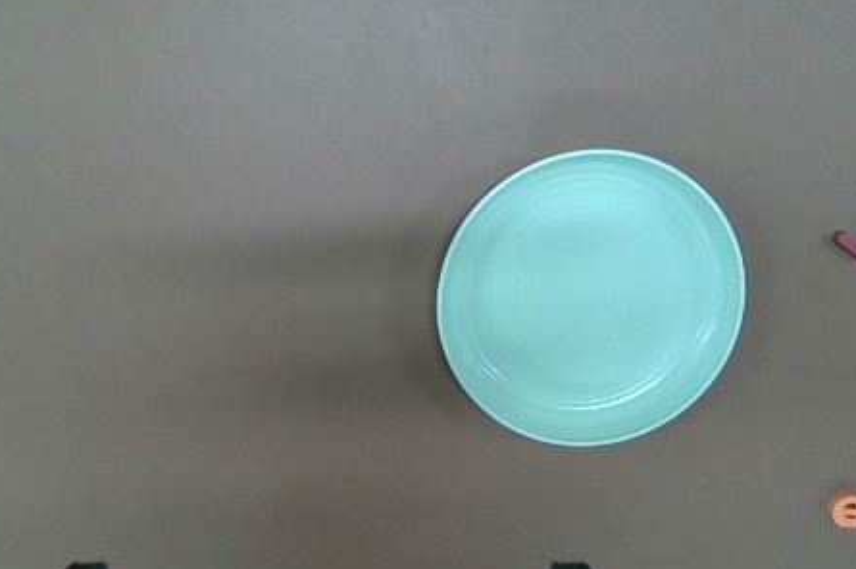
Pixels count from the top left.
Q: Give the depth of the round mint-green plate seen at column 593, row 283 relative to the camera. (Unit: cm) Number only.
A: 49.4
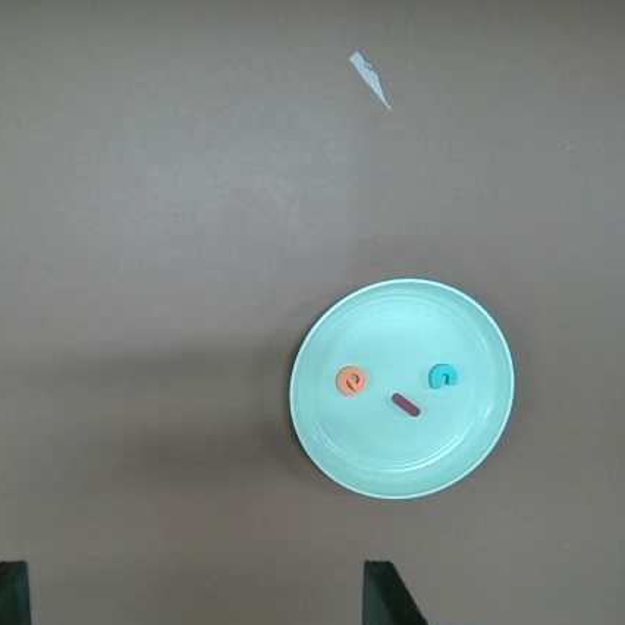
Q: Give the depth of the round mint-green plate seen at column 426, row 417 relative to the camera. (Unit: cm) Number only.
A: 51.7
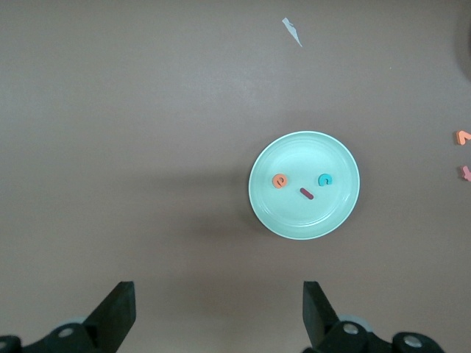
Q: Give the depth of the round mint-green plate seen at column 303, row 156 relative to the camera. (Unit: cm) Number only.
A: 51.0
